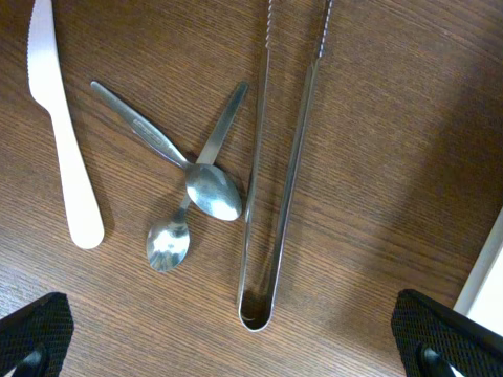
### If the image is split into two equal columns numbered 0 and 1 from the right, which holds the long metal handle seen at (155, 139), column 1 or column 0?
column 1

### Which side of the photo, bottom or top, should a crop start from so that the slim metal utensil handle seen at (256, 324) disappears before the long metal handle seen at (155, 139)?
bottom

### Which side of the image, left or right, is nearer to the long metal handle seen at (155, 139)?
left

